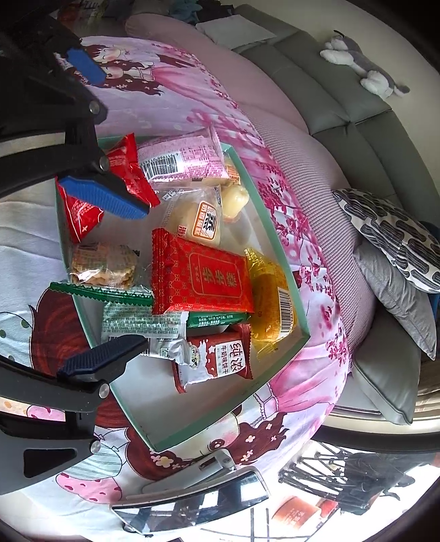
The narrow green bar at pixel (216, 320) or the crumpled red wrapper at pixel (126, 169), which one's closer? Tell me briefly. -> The crumpled red wrapper, I think.
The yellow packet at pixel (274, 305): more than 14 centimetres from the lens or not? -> Yes.
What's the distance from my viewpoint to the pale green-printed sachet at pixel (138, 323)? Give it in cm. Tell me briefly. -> It's roughly 14.0 centimetres from the lens.
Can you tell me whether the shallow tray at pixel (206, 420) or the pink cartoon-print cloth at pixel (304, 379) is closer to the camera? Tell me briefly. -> It's the shallow tray.
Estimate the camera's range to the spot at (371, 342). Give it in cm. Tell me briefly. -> Looks like 37.6 centimetres.
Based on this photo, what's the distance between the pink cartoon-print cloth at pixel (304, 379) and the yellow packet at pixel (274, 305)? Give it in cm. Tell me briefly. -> Roughly 16.5 centimetres.
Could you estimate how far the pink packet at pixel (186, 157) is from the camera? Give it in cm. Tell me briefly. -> 16.0 centimetres or so.
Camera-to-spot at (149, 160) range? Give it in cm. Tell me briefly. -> The depth is 15.3 centimetres.
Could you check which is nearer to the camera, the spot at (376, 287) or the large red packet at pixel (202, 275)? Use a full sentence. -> The large red packet at pixel (202, 275) is the nearer one.
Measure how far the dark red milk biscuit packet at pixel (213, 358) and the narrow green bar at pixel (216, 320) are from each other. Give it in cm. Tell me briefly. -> Looks like 3.5 centimetres.
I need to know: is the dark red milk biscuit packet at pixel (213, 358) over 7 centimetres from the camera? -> Yes.
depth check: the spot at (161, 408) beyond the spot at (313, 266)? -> No.
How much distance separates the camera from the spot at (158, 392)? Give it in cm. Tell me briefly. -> I'd say 16.3 centimetres.
